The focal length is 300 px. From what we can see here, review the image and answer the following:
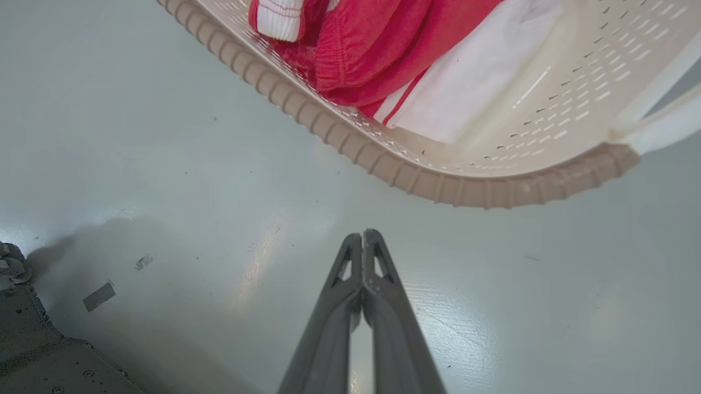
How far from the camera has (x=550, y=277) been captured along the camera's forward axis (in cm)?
22.4

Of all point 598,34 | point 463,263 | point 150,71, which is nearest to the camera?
point 598,34

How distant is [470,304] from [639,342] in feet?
0.41

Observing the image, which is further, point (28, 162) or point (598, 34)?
point (28, 162)

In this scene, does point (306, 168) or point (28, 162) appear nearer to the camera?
point (306, 168)

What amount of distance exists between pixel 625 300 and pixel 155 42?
1.573 ft

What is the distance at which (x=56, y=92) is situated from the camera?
33.9 cm

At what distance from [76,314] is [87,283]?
48mm

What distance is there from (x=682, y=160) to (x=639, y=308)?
0.11 m

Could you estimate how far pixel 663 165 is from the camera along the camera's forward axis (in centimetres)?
19.9

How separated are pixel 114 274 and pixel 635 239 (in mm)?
501

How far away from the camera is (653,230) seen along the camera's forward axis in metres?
0.20

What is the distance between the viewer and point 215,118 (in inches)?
11.30

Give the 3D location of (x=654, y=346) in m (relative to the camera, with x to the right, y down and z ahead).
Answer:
(0.229, 0.113, 0.208)

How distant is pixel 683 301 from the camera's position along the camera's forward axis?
0.20m

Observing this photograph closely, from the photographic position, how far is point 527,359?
232mm

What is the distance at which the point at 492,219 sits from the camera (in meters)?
0.23

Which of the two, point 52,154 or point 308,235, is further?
point 52,154

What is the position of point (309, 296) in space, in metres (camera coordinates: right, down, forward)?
(-0.037, 0.092, 0.276)

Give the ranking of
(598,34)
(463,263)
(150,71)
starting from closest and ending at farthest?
(598,34) → (463,263) → (150,71)

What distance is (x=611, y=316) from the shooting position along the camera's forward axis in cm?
21.4

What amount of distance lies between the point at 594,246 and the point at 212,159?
336 mm

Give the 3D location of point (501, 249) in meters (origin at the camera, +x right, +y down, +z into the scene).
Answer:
(0.119, 0.042, 0.231)
